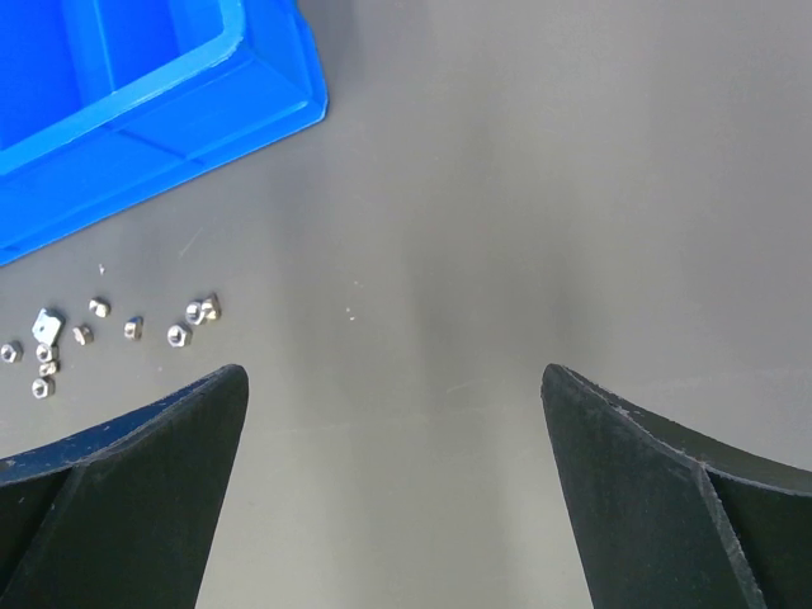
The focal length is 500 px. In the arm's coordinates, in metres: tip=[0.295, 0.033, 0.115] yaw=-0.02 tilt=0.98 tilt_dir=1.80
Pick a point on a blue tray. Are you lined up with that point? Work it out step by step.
Blue tray: at (131, 95)
Going straight down, the gripper lands at: (465, 362)
Error right in the picture ≈ -0.122 m
Error up in the picture ≈ 0.112 m
Picture right, in the arm's axes = (cos(yaw), sin(yaw)) = (cos(-0.02), sin(-0.02)) = (1.000, -0.020)
Picture up, in the arm's axes = (-sin(yaw), cos(yaw)) = (0.020, 1.000)
Move = error right * picture right + error up * picture up = -0.122 * (1.000, -0.020) + 0.112 * (0.020, 1.000) = (-0.120, 0.114) m
Target = tip + move = (0.295, 0.033) + (-0.120, 0.114) = (0.175, 0.147) m
Distance to move = sqrt((-0.120)^2 + 0.114^2) = 0.166 m
Lined up (within 0.02 m)? 0.166 >= 0.02, so no
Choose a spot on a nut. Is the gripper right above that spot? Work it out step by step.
Nut: at (179, 335)
Going straight down, the gripper lands at: (465, 362)
Error right in the picture ≈ -0.176 m
Error up in the picture ≈ 0.012 m
Picture right, in the arm's axes = (cos(yaw), sin(yaw)) = (cos(-0.02), sin(-0.02)) = (1.000, -0.020)
Picture up, in the arm's axes = (-sin(yaw), cos(yaw)) = (0.020, 1.000)
Move = error right * picture right + error up * picture up = -0.176 * (1.000, -0.020) + 0.012 * (0.020, 1.000) = (-0.176, 0.016) m
Target = tip + move = (0.295, 0.033) + (-0.176, 0.016) = (0.119, 0.049) m
Distance to move = sqrt((-0.176)^2 + 0.016^2) = 0.177 m
Lined up (within 0.02 m)? 0.177 >= 0.02, so no
